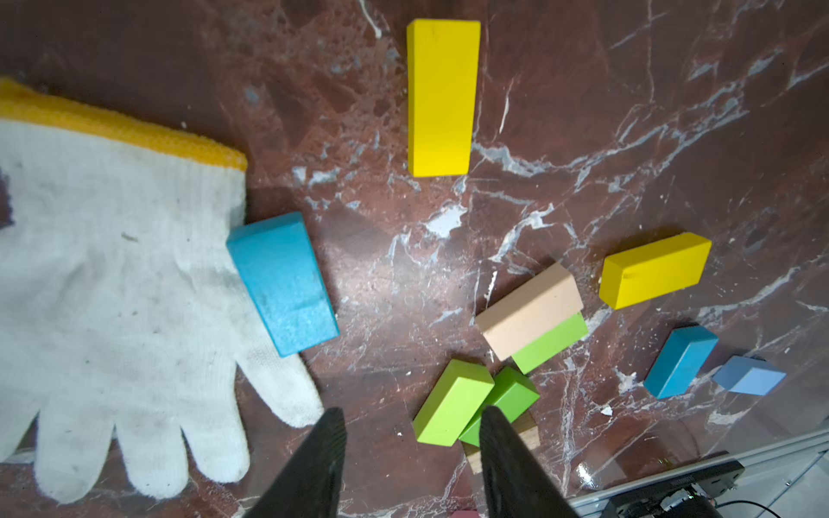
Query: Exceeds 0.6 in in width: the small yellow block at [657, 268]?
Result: Yes
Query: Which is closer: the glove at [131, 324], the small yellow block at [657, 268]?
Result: The glove
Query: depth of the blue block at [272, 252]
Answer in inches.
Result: ~4.7 in
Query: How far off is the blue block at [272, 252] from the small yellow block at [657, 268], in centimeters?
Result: ~21.2 cm
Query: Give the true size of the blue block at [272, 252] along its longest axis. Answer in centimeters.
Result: ~6.1 cm
